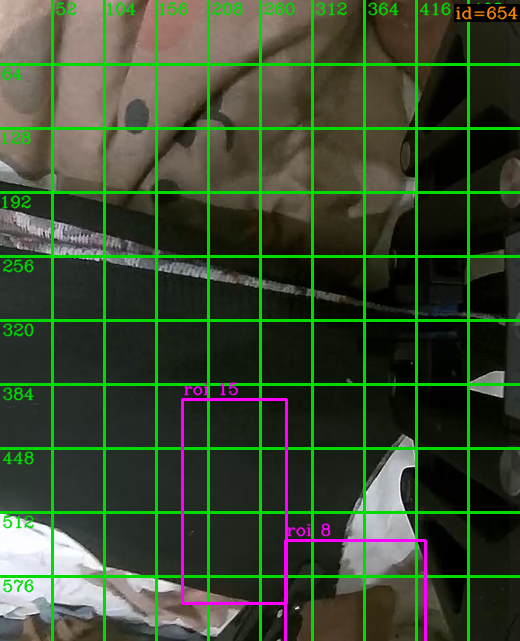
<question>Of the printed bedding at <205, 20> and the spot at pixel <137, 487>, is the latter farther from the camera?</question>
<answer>yes</answer>
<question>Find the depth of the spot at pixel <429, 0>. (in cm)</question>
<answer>~11.5 centimetres</answer>
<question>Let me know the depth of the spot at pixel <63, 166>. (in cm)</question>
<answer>~16.3 centimetres</answer>
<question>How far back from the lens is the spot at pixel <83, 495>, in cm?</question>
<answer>~29.8 centimetres</answer>
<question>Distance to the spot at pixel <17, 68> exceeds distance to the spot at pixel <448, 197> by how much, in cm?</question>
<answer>~5.9 centimetres</answer>
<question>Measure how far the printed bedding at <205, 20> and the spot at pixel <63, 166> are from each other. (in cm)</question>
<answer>~7.5 centimetres</answer>
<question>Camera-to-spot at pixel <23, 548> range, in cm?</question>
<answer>~47.3 centimetres</answer>
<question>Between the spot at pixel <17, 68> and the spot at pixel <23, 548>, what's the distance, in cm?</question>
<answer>~52.1 centimetres</answer>
